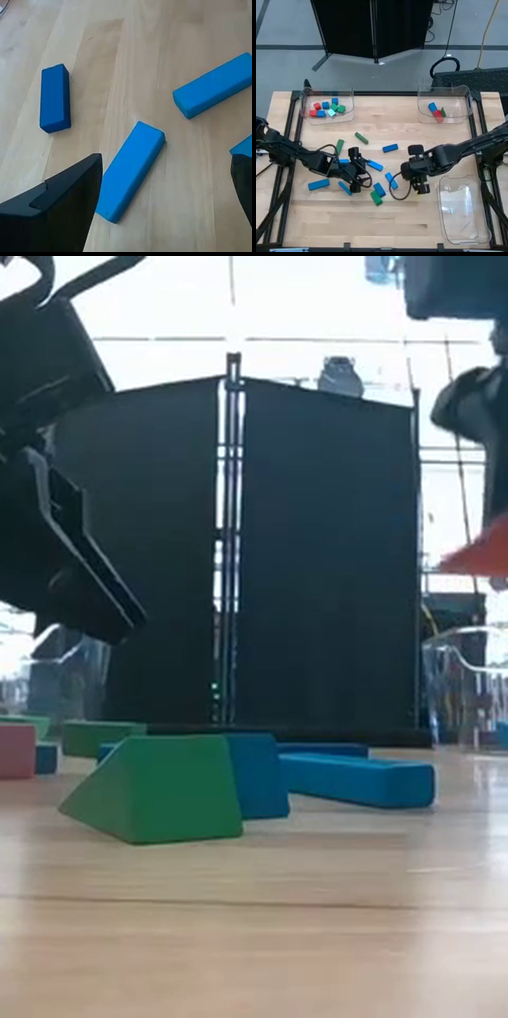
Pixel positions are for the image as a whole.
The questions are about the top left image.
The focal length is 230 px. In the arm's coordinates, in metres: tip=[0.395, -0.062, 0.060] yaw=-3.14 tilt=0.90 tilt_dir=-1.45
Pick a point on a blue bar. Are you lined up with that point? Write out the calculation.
Blue bar: at (130, 171)
Going straight down, the gripper lands at: (173, 200)
Offset right in the picture ≈ -0.030 m
Offset up in the picture ≈ 0.019 m
Picture right, in the arm's axes = (cos(yaw), sin(yaw)) = (cos(-3.14), sin(-3.14)) = (-1.000, -0.002)
Picture up, in the arm's axes = (-sin(yaw), cos(yaw)) = (0.002, -1.000)
Move = offset right × picture right + offset up × picture up = -0.030 × (-1.000, -0.002) + 0.019 × (0.002, -1.000) = (0.030, -0.019) m
New position = tip + move = (0.395, -0.062) + (0.030, -0.019) = (0.425, -0.081) m
Distance to move = √(0.030² + (-0.019)²) = 0.036 m
Lined up (within 0.02 m)? 0.036 ≥ 0.02, so no
